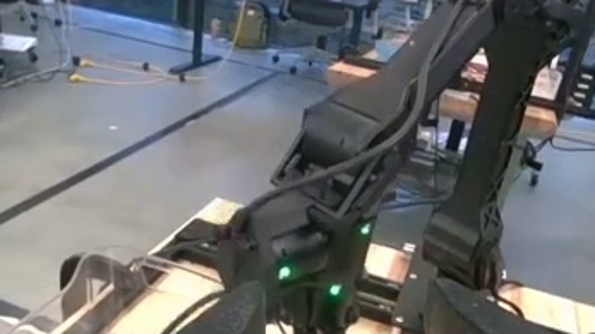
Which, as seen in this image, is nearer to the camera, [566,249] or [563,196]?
[566,249]

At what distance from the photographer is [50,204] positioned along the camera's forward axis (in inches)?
103.06

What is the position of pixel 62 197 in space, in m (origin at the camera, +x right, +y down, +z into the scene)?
(-1.133, 0.152, 2.681)

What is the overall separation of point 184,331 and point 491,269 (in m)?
0.61

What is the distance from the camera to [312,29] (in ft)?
16.97

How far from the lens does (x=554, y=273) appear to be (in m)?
2.46

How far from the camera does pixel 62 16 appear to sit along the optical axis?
17.348 feet

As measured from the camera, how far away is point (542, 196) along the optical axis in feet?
10.64

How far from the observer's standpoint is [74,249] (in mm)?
2303

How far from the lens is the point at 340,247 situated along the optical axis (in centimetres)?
42.0

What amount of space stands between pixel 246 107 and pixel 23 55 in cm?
180.2

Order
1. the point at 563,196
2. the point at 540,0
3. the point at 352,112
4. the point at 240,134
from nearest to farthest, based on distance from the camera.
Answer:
the point at 352,112 → the point at 540,0 → the point at 563,196 → the point at 240,134

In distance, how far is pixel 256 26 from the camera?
5.21 meters

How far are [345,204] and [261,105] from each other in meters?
4.00

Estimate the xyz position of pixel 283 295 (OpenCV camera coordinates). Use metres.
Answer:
(-0.011, 0.102, 0.432)

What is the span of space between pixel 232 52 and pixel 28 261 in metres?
3.51

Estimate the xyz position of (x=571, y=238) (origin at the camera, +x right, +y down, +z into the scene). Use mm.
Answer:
(1400, 368, 2782)

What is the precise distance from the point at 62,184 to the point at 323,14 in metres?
2.64

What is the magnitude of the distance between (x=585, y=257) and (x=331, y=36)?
3088 millimetres

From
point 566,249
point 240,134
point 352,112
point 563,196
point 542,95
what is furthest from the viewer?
point 240,134

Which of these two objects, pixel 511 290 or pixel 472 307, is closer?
pixel 472 307

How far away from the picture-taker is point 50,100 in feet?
12.78

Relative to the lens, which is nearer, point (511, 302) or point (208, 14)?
point (511, 302)
